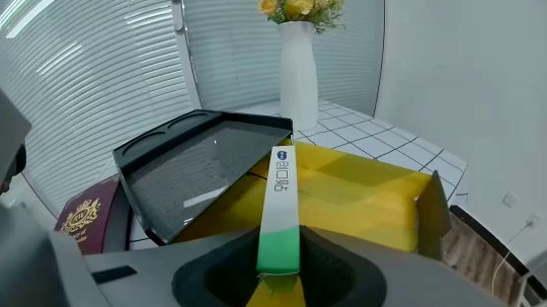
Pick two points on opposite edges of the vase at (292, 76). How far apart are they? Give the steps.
Physical size: about 8.3 cm
Opposite edges: (279, 77), (316, 76)
Apparent size = sqrt((316 - 279)^2 + (77 - 76)^2) = 37 px
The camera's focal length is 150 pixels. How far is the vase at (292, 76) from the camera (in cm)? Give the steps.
Distance from the camera = focal length * physical size / apparent size = 150 * 8.3 / 37 = 33.6 cm
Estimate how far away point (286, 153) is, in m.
0.137
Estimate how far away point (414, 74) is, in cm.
71.0
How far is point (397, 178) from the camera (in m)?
0.164
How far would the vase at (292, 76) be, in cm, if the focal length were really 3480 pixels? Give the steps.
Distance from the camera = focal length * physical size / apparent size = 3480 * 8.3 / 37 = 780.6 cm
